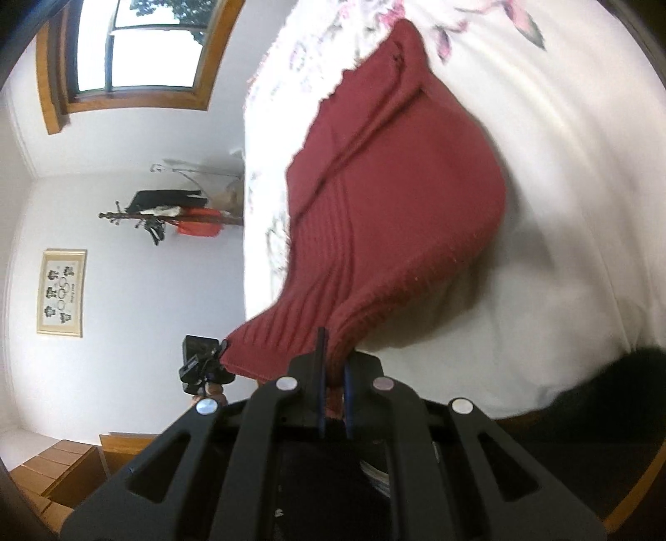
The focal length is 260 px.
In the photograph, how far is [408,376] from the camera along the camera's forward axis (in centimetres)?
29.4

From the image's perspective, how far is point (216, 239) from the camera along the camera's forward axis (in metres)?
2.43

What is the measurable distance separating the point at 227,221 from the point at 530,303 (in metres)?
2.60

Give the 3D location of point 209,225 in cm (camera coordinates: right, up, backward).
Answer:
(-124.6, 46.7, -227.7)

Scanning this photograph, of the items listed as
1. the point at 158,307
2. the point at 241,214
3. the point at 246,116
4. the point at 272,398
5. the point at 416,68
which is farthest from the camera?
the point at 241,214

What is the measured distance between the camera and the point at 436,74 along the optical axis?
228 millimetres

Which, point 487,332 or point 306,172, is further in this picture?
point 306,172

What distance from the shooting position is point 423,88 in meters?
0.24

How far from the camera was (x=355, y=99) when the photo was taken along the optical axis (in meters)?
0.35

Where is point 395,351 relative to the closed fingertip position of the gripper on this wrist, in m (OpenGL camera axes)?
(0.078, -0.065, -0.183)

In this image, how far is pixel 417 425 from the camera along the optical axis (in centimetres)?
6.0

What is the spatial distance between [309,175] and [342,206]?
14.1cm

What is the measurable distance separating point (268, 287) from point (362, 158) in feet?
1.77

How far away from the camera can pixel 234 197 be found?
8.349ft

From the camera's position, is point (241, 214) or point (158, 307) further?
point (241, 214)

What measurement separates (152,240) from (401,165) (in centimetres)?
256.8

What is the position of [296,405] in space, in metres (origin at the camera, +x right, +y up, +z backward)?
(-0.012, -0.043, -0.074)

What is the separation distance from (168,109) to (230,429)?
2.74m

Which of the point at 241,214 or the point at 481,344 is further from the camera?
the point at 241,214

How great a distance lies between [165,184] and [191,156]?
441 mm

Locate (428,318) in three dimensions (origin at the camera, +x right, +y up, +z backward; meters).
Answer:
(0.105, -0.052, -0.269)

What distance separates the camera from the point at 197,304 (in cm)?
222.3

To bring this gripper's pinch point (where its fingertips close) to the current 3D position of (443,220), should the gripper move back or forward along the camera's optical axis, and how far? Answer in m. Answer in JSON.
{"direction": "forward", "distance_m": 0.105}

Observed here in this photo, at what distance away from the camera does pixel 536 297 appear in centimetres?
16.6

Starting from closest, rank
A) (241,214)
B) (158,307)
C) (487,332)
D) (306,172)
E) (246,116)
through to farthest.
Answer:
(487,332)
(306,172)
(246,116)
(158,307)
(241,214)

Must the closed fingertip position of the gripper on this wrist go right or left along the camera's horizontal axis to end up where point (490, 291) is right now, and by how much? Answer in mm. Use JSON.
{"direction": "right", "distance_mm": 145}

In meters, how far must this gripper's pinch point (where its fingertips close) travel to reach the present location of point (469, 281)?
0.17
